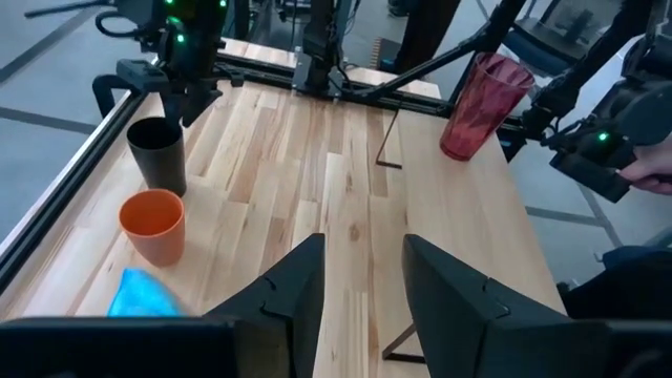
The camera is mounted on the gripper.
far object the point at (118,53) vs the point at (66,160)	The point at (118,53).
Distance (the point at (118,53), the point at (415,187))	256.1 cm.
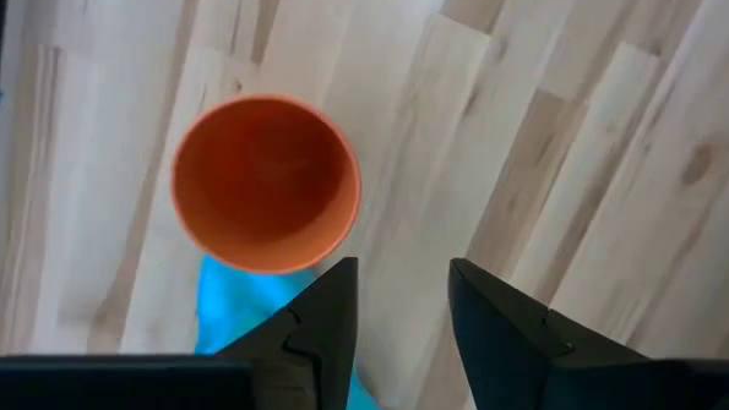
far object the point at (502,209) vs the point at (694,307)	The point at (694,307).
Distance (the point at (502,209), the point at (538,274))	6.6 cm.
